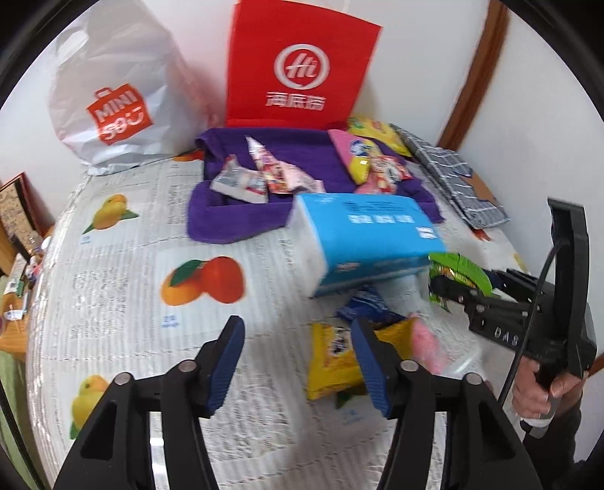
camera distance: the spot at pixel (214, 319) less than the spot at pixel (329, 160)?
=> yes
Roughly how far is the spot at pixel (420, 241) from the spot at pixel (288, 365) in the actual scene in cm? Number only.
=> 17
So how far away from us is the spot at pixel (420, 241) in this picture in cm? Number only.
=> 21
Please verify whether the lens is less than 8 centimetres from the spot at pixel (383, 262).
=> no
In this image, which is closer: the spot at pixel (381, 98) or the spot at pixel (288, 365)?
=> spot at pixel (288, 365)
